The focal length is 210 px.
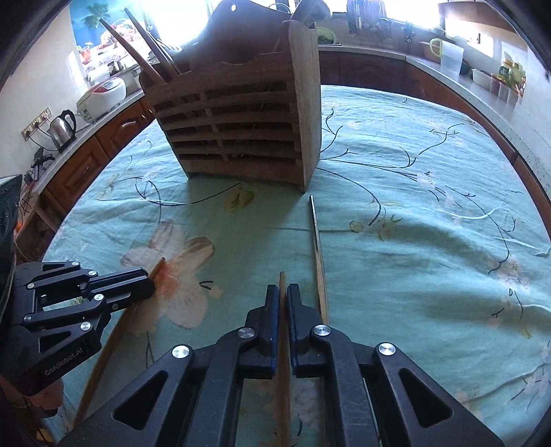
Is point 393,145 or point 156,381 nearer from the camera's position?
point 156,381

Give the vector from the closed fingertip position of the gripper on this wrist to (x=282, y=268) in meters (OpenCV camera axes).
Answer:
(0.001, -0.015, 0.012)

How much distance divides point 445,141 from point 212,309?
34.2 centimetres

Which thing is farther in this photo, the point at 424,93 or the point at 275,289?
the point at 424,93

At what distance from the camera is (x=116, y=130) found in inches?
30.06

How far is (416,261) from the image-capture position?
0.411 ft

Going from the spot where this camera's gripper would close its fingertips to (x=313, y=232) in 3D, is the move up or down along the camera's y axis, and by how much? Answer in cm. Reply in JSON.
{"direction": "up", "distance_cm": 3.9}

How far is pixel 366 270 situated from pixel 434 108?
1.293 feet

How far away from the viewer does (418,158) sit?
19.0 centimetres

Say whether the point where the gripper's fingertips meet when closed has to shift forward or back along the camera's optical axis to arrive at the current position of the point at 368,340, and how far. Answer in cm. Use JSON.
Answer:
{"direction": "back", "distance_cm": 2.5}

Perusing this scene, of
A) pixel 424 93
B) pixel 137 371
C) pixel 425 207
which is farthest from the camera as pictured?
pixel 424 93

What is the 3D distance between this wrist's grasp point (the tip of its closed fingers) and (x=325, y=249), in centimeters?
4.3

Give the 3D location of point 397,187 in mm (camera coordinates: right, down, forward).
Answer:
(107, -44, 168)

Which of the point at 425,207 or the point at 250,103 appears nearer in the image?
the point at 250,103

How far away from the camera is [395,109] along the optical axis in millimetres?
271

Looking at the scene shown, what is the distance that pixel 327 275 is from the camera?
0.13m

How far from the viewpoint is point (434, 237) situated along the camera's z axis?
13.2 centimetres

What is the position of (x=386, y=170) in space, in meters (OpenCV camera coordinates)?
(0.105, -0.064, 0.183)

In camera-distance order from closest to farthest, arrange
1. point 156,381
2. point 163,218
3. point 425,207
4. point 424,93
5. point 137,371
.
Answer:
point 156,381, point 137,371, point 425,207, point 163,218, point 424,93

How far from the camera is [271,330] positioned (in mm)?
80

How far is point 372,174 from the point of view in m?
0.18

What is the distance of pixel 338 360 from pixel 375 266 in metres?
0.09

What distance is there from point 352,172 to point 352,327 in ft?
0.46

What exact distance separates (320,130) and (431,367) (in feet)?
0.68

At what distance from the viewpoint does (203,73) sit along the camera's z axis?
111mm

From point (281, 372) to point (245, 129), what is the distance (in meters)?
0.17

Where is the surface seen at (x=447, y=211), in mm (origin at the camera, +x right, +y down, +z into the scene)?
(148, -21, 144)
